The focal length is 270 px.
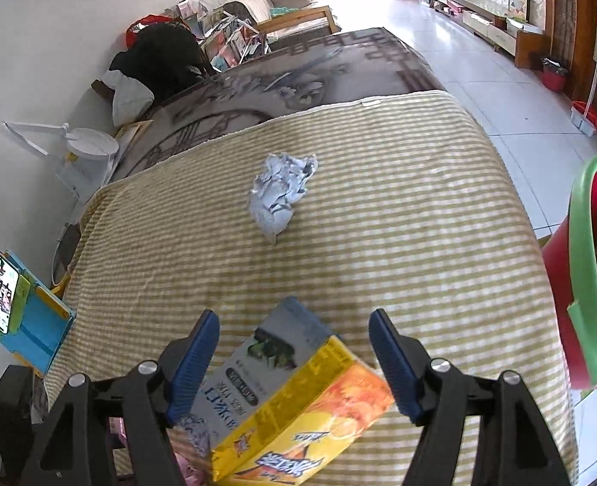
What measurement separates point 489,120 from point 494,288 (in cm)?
152.2

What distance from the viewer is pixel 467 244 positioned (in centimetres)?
19.8

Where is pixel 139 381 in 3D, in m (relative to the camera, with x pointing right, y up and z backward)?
(-0.049, -0.042, -0.062)

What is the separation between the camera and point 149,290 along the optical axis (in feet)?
0.962

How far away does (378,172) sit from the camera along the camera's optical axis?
0.863 feet

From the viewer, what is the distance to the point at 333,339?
160mm

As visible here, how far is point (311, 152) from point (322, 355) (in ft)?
0.775

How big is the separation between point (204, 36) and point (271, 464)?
1.608m

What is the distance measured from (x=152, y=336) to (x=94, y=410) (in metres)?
0.238

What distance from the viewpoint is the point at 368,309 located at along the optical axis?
204mm

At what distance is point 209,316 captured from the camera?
11.0 centimetres

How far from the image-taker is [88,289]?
1.142ft

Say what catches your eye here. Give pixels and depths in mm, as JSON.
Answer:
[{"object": "crumpled paper ball", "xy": [281, 192], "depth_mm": 237}, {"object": "yellow carton", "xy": [296, 419], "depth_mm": 126}, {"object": "white-and-blue carton", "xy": [253, 363], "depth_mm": 176}]

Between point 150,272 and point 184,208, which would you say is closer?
point 150,272

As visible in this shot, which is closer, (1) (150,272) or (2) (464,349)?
(2) (464,349)

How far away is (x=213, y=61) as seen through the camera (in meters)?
0.971

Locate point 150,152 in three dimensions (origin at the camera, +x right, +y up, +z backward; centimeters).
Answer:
(-31.8, 19.5, -48.5)

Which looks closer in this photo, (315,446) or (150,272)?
(315,446)
